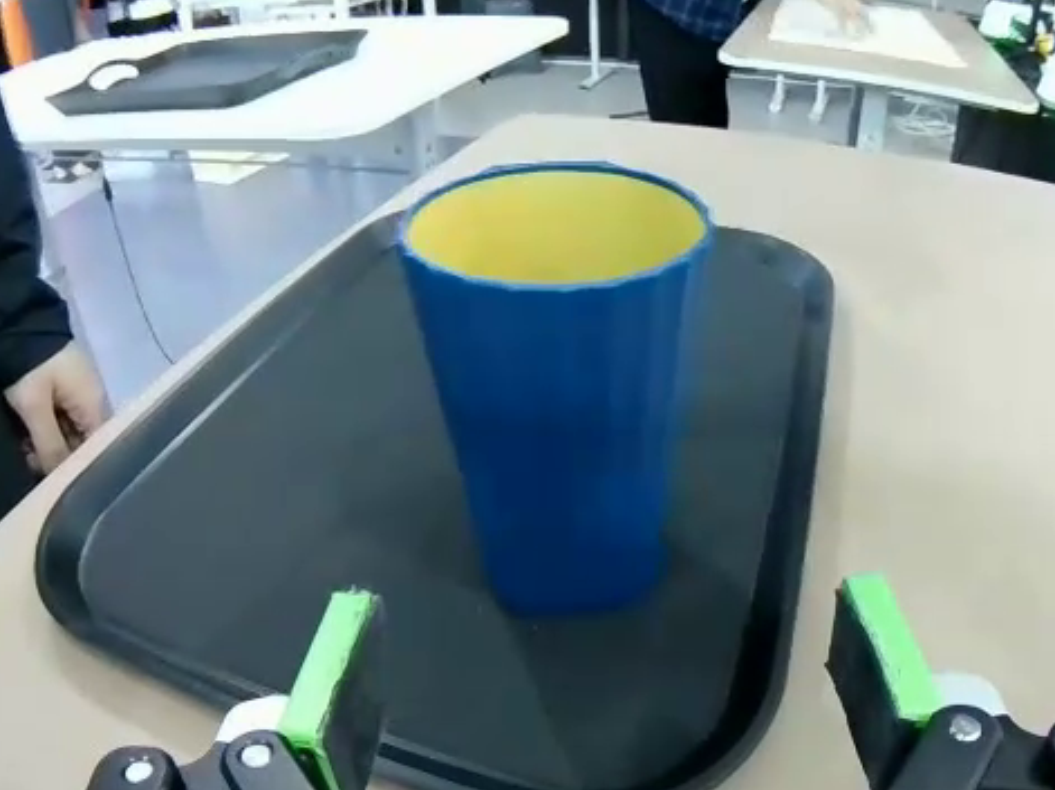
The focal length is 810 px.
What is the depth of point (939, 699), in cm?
10.0
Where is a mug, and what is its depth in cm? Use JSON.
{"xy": [558, 374], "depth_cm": 18.2}
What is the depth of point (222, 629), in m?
0.229
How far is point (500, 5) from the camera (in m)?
4.633
